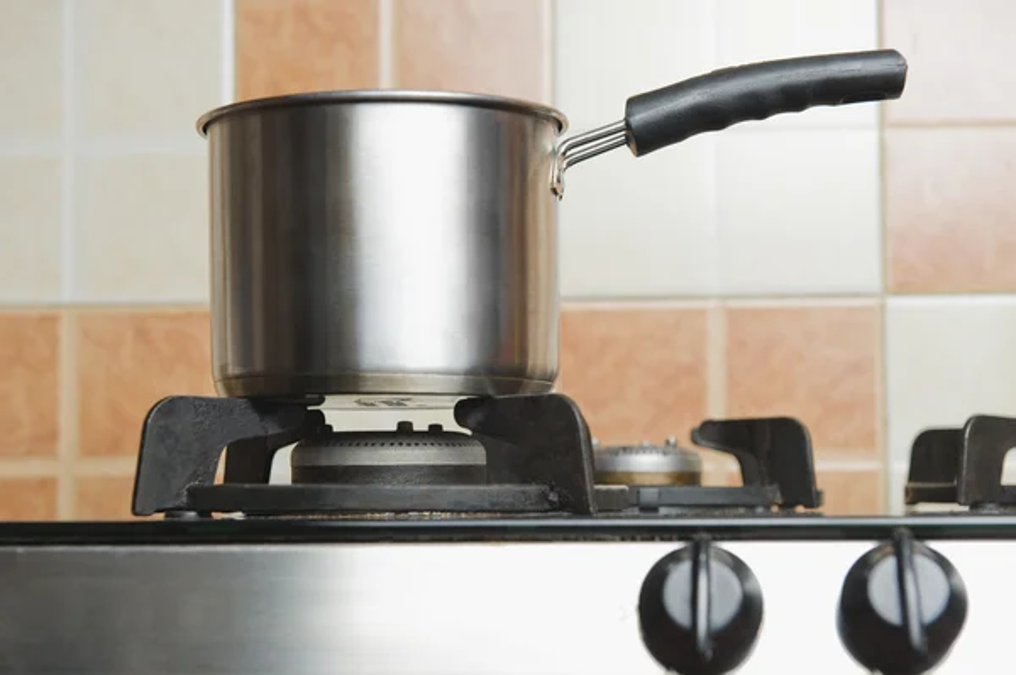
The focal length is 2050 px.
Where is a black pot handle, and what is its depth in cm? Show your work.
Pixel: (761, 93)
Edge pixels: (625, 124), (903, 63)
Size in pixels = sqrt((903 - 625)**2 + (124 - 63)**2) = 285 px
True size ~ 13.4 cm
Distance = focal length * true size / size in pixels = 2050 * 13.4 / 285 = 96.4 cm
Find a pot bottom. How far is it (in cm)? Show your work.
Pixel: (375, 386)
Edge pixels: (215, 386), (551, 386)
Size in pixels = 551 - 215 = 336 px
True size ~ 14.4 cm
Distance = focal length * true size / size in pixels = 2050 * 14.4 / 336 = 87.9 cm
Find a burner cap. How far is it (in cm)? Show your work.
Pixel: (390, 457)
Edge pixels: (290, 459), (485, 455)
Size in pixels = sqrt((485 - 290)**2 + (459 - 455)**2) = 195 px
True size ~ 8.2 cm
Distance = focal length * true size / size in pixels = 2050 * 8.2 / 195 = 86.2 cm
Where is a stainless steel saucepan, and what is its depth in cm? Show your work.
Pixel: (432, 224)
Edge pixels: (214, 305), (905, 61)
Size in pixels = sqrt((905 - 214)**2 + (305 - 61)**2) = 733 px
True size ~ 31.7 cm
Distance = focal length * true size / size in pixels = 2050 * 31.7 / 733 = 88.7 cm
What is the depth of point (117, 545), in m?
0.71
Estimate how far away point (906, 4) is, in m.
1.33
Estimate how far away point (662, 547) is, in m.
0.70
